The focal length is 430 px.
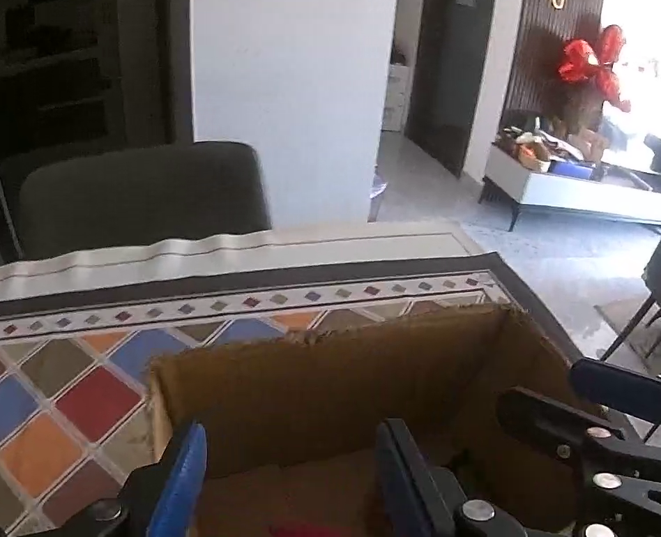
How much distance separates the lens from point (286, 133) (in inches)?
51.33

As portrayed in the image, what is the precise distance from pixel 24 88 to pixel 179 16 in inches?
92.58

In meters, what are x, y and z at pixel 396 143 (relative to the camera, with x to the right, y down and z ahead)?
(0.536, -1.009, 3.324)

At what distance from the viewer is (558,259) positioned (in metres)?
2.149

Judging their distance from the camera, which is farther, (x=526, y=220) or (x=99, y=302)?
(x=526, y=220)

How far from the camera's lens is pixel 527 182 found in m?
2.108

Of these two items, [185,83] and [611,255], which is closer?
[185,83]

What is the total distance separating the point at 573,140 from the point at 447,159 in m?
1.013

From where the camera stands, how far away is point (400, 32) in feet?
10.707

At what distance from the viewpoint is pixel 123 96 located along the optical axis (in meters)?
1.275

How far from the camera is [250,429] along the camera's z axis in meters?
0.257

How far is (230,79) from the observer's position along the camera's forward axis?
114.8 centimetres

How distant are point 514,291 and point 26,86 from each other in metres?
3.333

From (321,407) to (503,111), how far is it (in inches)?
98.33

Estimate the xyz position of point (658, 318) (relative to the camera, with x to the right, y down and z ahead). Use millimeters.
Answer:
(1689, 188, 1711)

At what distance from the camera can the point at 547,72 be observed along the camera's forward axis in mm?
2155

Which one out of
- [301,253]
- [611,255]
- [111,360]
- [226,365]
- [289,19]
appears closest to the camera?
[226,365]

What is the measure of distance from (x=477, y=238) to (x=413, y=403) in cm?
206.1

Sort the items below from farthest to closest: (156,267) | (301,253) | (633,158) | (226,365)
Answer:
(633,158), (301,253), (156,267), (226,365)

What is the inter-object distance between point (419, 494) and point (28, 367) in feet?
1.411

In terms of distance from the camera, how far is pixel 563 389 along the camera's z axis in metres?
0.230

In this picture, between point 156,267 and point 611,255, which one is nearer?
point 156,267

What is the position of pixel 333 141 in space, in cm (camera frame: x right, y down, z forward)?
(1.5, -41.8, 137.2)
